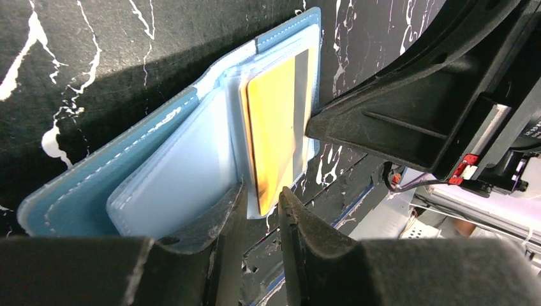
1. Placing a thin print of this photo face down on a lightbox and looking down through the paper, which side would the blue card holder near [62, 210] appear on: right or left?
Right
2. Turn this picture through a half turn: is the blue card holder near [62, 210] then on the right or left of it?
Right
